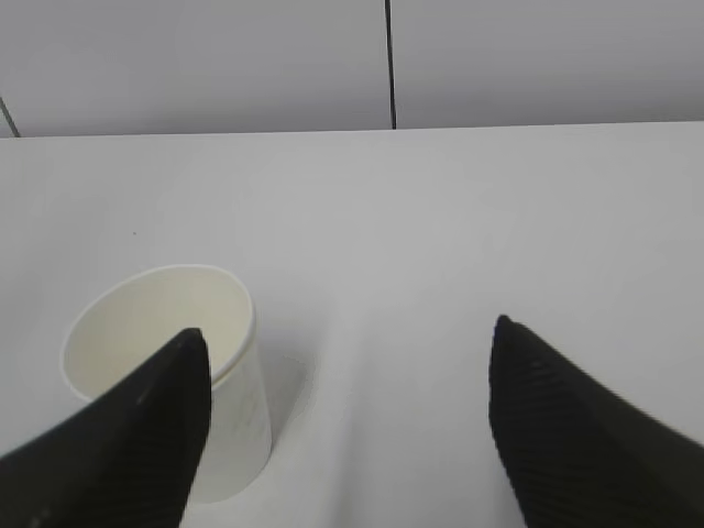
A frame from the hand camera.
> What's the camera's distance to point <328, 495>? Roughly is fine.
~0.24 m.
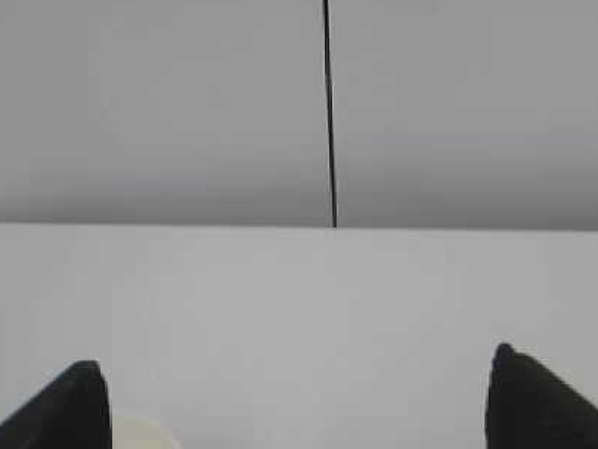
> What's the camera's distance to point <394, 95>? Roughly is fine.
~0.55 m.
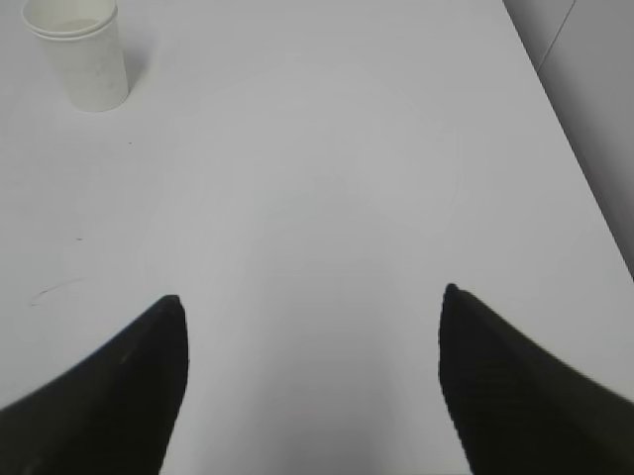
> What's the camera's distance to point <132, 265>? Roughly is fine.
~0.37 m.
